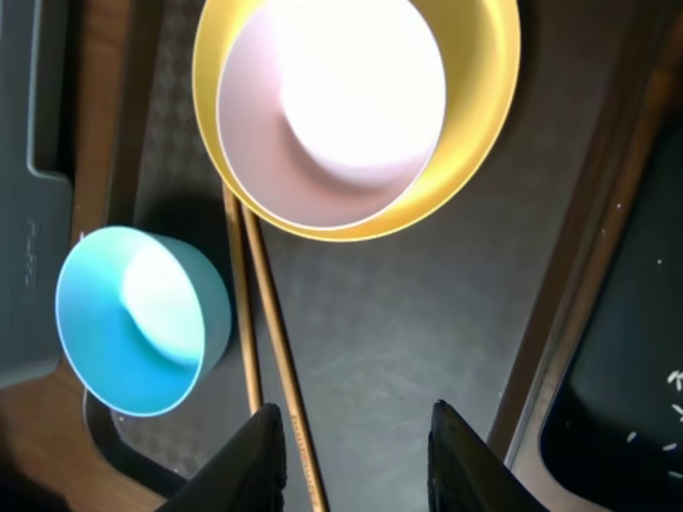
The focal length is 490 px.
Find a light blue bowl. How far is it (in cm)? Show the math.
Pixel: (143, 309)
Opposite edges: (79, 377), (196, 250)
Size in the image = sqrt((196 - 79)**2 + (377 - 250)**2) = 173 px
True size ~ 11.6 cm
Depth = focal length * true size / size in the image = 490 * 11.6 / 173 = 32.9 cm
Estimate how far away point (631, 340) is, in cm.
24.2
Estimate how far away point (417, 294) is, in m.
0.28
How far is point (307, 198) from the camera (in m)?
0.27
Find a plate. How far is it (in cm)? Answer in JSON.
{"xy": [477, 27], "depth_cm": 24.1}
